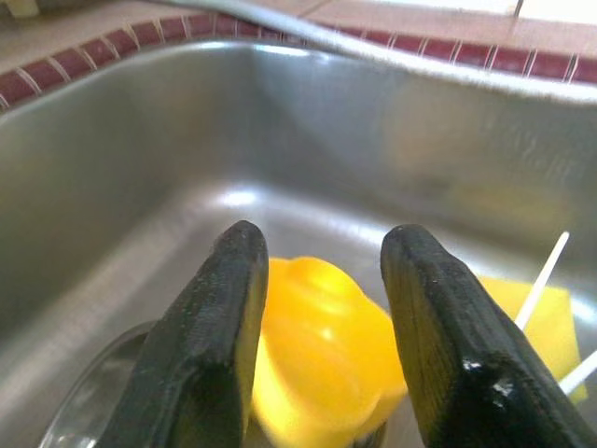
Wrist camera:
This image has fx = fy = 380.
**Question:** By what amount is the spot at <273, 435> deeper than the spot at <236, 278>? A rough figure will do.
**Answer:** Roughly 7 cm.

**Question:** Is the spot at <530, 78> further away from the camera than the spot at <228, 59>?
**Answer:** No.

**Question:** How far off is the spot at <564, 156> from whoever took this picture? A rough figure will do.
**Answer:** Roughly 20 cm.

